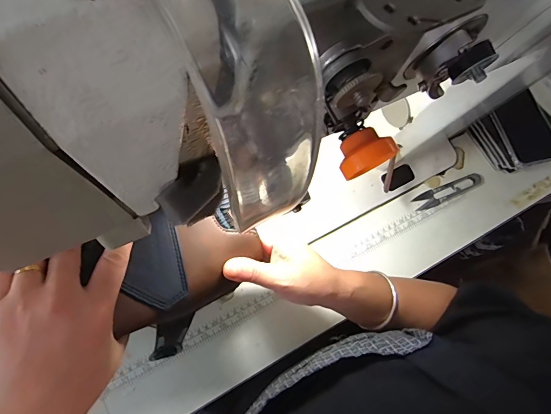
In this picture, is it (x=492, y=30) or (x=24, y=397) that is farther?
(x=24, y=397)

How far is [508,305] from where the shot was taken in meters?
0.362

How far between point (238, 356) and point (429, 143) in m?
0.422

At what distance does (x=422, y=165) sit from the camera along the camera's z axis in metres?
0.545

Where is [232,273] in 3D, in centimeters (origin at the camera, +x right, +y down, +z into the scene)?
(-3.7, 5.7, 29.9)

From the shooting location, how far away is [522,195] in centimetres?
54.2

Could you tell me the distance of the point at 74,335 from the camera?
22.8 centimetres

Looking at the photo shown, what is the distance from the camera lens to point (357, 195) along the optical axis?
525 millimetres

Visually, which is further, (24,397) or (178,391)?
(178,391)

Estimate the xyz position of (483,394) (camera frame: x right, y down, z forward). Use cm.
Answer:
(14.4, 13.0, 24.4)

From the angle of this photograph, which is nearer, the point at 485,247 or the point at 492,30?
the point at 492,30

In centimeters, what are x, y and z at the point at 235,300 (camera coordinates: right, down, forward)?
(-5.1, 12.1, 45.4)

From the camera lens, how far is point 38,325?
0.222 metres

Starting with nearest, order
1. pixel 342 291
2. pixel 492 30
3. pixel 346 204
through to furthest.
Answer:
pixel 492 30 → pixel 342 291 → pixel 346 204

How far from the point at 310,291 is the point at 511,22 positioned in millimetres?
239

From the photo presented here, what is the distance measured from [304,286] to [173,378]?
0.761 ft

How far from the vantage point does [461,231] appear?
0.525 metres

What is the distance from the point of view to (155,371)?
1.397ft

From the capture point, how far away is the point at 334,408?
28.7cm

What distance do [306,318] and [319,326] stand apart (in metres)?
0.020

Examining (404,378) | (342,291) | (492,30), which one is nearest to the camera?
(492,30)

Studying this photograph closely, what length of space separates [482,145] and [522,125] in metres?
0.058

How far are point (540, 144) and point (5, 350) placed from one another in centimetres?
67.2
